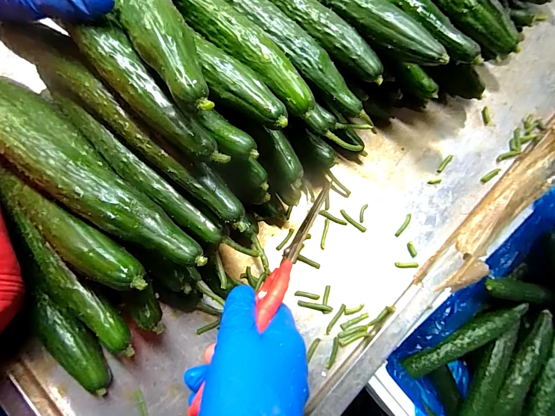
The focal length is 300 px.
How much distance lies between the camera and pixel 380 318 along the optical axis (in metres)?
0.30

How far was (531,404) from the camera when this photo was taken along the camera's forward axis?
48.0cm

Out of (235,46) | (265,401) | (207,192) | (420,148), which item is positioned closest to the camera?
(265,401)

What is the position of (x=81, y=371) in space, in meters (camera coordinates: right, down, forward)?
(-0.169, 0.141, 0.263)

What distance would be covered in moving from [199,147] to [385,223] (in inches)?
8.97

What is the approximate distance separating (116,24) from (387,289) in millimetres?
326

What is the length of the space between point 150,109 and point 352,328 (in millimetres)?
265

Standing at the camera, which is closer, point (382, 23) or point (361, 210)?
point (382, 23)

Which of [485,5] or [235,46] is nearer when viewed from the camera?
[235,46]

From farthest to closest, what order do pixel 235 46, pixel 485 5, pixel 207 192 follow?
pixel 485 5
pixel 235 46
pixel 207 192

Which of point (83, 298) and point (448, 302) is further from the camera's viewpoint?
point (448, 302)

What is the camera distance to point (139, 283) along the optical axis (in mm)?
200

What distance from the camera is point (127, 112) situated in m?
0.22

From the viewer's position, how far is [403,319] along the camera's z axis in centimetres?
28.8

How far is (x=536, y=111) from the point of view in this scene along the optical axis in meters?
0.37

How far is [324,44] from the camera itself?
0.29 m

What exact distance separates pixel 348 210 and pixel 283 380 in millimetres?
211

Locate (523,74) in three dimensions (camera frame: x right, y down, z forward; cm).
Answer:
(31.4, -17.0, 38.7)

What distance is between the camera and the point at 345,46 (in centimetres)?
28.2

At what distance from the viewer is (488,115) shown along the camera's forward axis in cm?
37.0

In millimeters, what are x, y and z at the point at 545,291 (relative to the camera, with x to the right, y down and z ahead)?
(447, 140, 507)

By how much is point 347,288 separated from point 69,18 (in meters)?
0.32

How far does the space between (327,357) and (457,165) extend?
0.26m
